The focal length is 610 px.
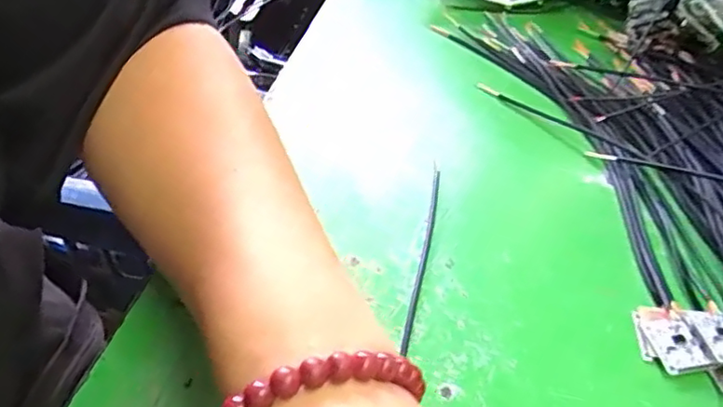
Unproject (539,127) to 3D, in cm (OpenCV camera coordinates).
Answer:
(11.0, -4.7, 37.5)

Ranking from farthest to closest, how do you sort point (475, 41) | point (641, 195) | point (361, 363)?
point (475, 41)
point (641, 195)
point (361, 363)

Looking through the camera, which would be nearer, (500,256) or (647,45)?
(500,256)

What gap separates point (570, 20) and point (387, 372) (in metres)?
0.386

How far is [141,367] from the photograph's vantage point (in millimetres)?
246

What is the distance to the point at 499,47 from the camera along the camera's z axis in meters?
0.437

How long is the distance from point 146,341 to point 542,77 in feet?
0.989

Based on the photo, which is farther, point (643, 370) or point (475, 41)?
point (475, 41)

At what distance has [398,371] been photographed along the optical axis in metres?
0.173

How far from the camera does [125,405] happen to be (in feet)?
0.761

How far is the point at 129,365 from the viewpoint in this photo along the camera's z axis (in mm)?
247

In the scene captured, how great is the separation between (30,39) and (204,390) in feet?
0.467

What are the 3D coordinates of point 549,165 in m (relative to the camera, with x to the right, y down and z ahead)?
(0.109, -0.022, 0.353)

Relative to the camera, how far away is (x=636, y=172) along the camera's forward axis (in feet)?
1.080

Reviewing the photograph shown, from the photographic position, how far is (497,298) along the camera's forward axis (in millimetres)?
274

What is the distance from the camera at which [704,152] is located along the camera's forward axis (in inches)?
13.41

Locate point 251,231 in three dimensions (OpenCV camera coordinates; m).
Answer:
(-0.037, 0.009, 0.202)

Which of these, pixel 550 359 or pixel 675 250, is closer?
pixel 550 359

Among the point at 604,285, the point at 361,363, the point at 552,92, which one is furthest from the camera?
the point at 552,92

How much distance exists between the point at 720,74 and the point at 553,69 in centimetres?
9.9

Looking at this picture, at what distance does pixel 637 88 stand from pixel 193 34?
280mm

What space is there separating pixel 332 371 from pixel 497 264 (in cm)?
14.9

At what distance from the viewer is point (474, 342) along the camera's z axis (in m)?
0.258
